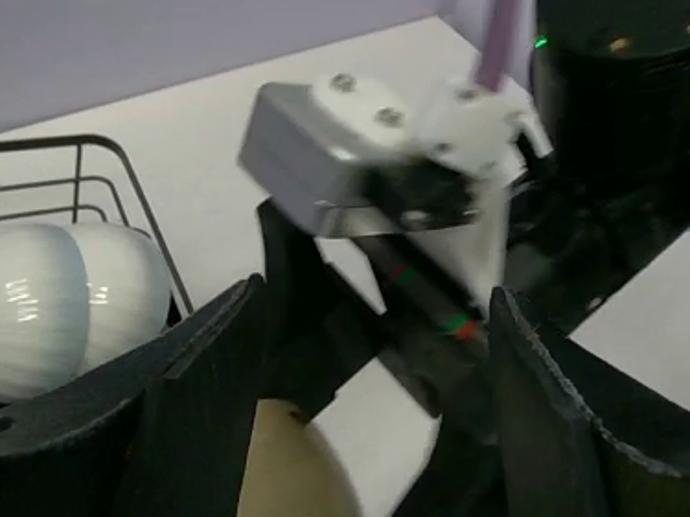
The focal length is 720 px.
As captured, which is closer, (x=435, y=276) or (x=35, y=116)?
(x=435, y=276)

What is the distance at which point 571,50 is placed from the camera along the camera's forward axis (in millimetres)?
192

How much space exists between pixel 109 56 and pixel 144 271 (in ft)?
1.091

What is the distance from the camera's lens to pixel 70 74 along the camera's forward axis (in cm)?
71.4

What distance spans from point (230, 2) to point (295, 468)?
25.27 inches

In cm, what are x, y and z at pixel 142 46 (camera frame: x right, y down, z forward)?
(-20.7, -21.8, 74.6)

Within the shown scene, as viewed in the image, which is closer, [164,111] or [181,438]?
[181,438]

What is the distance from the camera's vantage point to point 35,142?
52.7cm

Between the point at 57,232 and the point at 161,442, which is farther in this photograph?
the point at 57,232

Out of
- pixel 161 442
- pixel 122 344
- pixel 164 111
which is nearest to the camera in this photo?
pixel 161 442

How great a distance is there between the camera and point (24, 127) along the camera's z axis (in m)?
0.723

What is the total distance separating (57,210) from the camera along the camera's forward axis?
0.670 metres

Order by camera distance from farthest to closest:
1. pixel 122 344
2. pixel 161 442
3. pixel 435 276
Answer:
1. pixel 122 344
2. pixel 435 276
3. pixel 161 442

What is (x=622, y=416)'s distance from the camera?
8.0 centimetres

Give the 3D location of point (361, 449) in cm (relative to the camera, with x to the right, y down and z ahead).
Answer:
(1.5, 15.7, 60.5)

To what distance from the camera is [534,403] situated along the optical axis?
0.101 metres

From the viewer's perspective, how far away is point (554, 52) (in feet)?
0.649

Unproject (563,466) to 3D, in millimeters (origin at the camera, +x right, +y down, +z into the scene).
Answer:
(25, 24, 83)

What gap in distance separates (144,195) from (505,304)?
0.623 meters

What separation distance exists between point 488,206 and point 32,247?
1.187 feet

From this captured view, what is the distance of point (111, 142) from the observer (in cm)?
56.8

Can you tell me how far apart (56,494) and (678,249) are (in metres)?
0.930

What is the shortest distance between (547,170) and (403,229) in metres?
0.100
